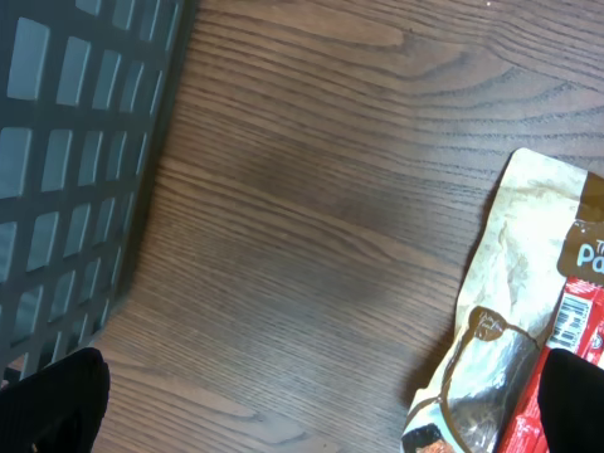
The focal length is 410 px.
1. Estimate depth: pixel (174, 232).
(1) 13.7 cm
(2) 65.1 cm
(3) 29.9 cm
3
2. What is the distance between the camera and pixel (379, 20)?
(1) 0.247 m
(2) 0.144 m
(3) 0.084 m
1
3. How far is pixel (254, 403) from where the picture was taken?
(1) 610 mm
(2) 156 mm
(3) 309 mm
3
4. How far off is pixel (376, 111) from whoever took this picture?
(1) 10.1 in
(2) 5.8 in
1
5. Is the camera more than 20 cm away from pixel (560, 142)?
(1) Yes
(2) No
1
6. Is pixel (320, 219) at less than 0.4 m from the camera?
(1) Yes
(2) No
1
